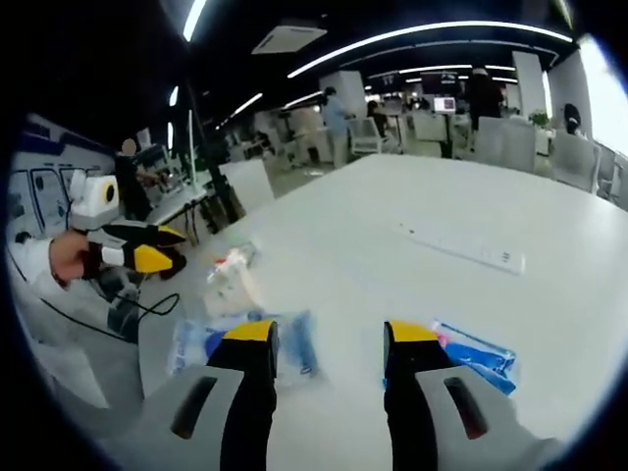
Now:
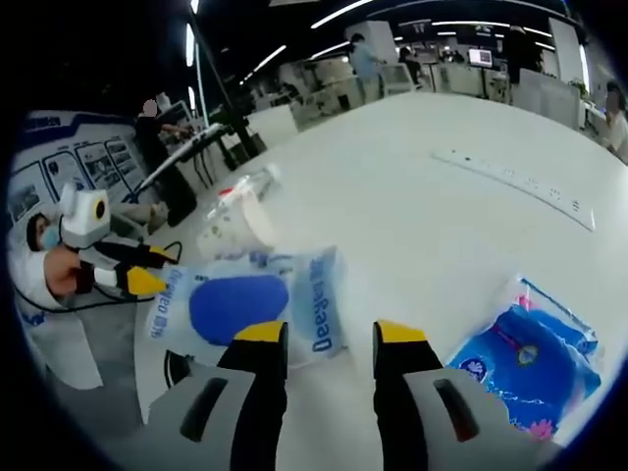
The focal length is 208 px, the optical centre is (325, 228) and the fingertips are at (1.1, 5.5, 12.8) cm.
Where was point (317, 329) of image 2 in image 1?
[301, 361]
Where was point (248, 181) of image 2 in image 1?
[238, 253]
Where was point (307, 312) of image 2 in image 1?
[293, 352]
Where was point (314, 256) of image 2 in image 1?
[294, 315]
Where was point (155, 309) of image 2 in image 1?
[175, 352]
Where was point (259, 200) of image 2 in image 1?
[247, 268]
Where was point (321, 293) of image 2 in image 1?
[302, 340]
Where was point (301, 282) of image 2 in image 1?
[287, 333]
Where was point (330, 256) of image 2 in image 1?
[305, 316]
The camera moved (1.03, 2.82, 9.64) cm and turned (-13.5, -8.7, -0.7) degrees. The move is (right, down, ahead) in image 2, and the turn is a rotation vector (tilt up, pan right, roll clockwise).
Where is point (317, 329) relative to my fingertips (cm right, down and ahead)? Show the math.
In image 1: (301, 361)
Lens distortion: too large to triangulate
Depth ≈ 13.3 cm
Right of the camera ≈ -0.6 cm
Down from the camera ≈ 7.0 cm
From the fingertips = (right, down, depth) − fingertips = (-0.6, 7.0, 13.3) − (1.1, 5.5, 12.8) = (-1.7, 1.5, 0.5) cm
If I closed now, would that point be between the fingertips? maybe
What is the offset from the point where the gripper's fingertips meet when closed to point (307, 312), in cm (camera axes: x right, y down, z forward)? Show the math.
In image 1: (293, 352)
Lens distortion: too large to triangulate
Depth ≈ 14.9 cm
Right of the camera ≈ -1.4 cm
Down from the camera ≈ 6.4 cm
From the fingertips = (right, down, depth) − fingertips = (-1.4, 6.4, 14.9) − (1.1, 5.5, 12.8) = (-2.5, 0.9, 2.1) cm
If I closed now, would that point be between the fingertips? no
